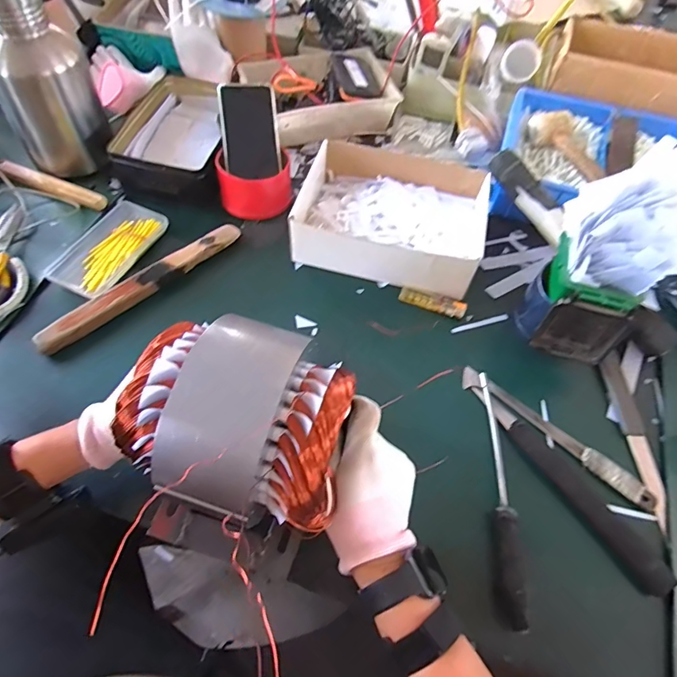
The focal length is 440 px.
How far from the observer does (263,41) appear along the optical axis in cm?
77.7

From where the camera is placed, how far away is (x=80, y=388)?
53.2 cm

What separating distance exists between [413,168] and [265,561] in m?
0.541

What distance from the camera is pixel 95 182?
66.7 cm

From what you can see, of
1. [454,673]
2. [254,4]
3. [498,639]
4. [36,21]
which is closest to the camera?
[454,673]

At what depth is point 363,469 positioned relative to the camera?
351mm

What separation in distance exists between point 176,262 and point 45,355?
0.608 ft

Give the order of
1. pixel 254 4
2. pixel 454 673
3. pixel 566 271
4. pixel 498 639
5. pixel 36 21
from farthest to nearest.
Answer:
pixel 254 4 → pixel 36 21 → pixel 566 271 → pixel 498 639 → pixel 454 673

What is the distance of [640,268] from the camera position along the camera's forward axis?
0.433 m

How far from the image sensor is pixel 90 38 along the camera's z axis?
2.567 feet

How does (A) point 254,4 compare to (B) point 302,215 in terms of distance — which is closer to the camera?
(B) point 302,215

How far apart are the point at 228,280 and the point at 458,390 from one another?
335 mm

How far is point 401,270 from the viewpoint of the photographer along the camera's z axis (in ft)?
1.871

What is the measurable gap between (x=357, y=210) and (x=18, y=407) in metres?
0.477

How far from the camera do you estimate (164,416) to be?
11.48 inches

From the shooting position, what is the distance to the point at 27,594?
502 millimetres

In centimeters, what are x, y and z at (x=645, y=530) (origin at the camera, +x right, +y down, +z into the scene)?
(31.1, 19.5, 44.8)

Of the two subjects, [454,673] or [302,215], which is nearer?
[454,673]

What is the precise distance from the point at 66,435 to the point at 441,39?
2.467ft

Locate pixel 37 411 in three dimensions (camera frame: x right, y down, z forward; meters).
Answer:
(-0.348, 0.084, 0.511)

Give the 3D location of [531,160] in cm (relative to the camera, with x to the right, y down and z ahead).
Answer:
(29.6, -27.3, 67.5)

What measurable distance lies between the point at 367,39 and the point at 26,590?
3.297ft

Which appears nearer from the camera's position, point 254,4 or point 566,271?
point 566,271
